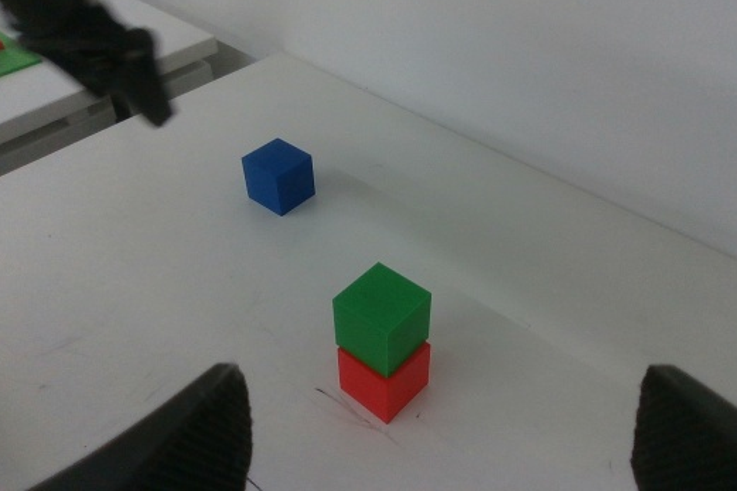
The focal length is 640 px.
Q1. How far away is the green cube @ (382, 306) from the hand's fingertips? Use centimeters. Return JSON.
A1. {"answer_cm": 32.5}

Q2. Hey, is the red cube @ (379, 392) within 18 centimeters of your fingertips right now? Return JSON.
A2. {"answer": false}

